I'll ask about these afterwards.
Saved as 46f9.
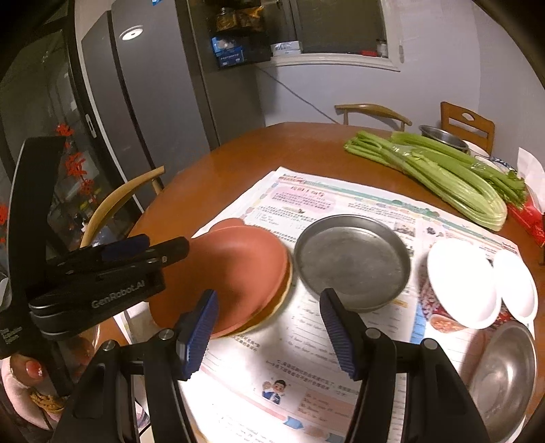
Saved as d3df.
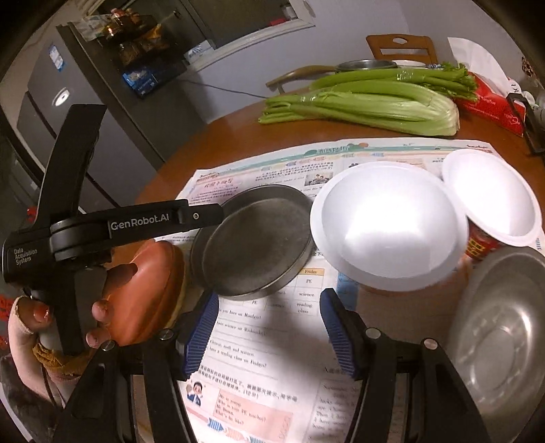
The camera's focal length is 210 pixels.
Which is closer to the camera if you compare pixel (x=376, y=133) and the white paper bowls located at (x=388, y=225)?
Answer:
white paper bowls located at (x=388, y=225)
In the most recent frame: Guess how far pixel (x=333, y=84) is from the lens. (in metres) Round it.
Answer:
0.37
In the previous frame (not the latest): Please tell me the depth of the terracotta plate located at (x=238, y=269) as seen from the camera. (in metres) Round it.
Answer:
0.24
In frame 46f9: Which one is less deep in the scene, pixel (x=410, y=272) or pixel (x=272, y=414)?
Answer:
pixel (x=272, y=414)
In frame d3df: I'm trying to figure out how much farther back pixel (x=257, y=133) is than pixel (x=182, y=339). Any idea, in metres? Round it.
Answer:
0.33
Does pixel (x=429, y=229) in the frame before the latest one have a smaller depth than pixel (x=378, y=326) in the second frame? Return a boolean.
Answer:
false
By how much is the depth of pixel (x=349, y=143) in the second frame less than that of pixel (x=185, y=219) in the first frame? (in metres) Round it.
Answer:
0.08
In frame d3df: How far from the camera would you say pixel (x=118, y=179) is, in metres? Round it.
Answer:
0.86
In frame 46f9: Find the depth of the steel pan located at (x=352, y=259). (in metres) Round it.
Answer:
0.24
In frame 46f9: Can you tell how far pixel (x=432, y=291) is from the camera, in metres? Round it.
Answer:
0.15
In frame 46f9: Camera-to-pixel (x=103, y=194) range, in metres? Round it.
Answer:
1.26
